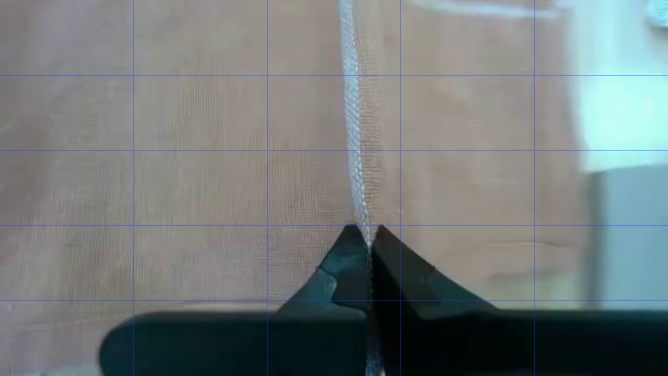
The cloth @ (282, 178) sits one hundred fifty-three millimetres from the camera.
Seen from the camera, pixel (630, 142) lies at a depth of two hundred two millimetres.
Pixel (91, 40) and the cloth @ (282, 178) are ninety-six millimetres apart.
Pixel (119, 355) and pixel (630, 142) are two hundred sixty-five millimetres apart.
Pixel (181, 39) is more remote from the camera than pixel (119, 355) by one hundred fourteen millimetres.
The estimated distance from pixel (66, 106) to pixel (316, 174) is one hundred six millimetres.
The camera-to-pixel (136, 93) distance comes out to one hundred forty-four millimetres.
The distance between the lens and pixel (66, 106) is one hundred thirty-six millimetres.
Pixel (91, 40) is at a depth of one hundred thirty-nine millimetres.
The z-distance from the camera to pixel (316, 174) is one hundred fifty-five millimetres.
